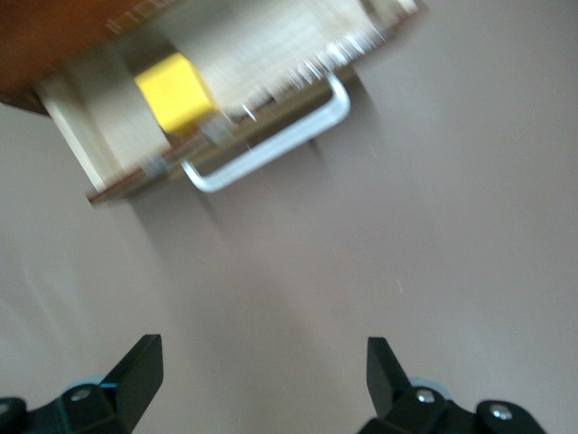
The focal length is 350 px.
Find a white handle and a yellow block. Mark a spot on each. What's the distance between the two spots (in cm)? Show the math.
White handle: at (326, 117), depth ≈ 30.3 cm
Yellow block: at (173, 88), depth ≈ 30.2 cm
Gap in the image plane ≈ 13.5 cm
Depth gap = 30.3 - 30.2 = 0.1 cm
Total distance = √(gap in the image plane² + depth gap²) = √(13.5² + 0.1²) = 13.5 cm
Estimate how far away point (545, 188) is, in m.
0.465
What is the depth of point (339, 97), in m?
0.296
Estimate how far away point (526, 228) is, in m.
0.470
